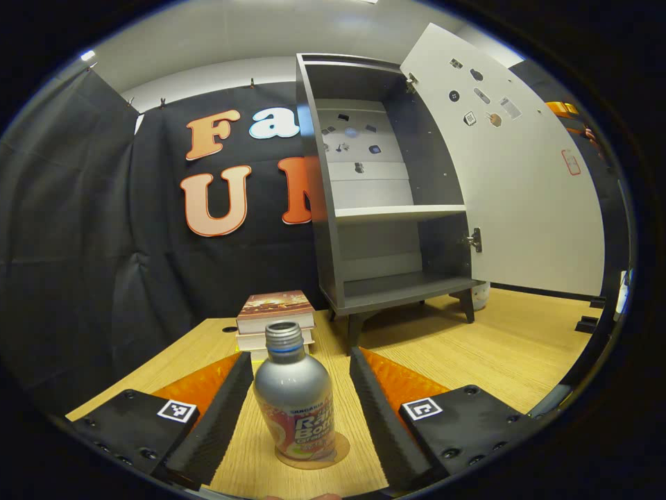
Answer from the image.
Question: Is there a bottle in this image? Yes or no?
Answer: Yes.

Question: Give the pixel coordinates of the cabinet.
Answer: 373,201

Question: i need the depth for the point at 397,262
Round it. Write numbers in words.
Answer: Seventy-two centimetres.

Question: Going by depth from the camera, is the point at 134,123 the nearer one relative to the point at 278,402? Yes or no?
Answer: No.

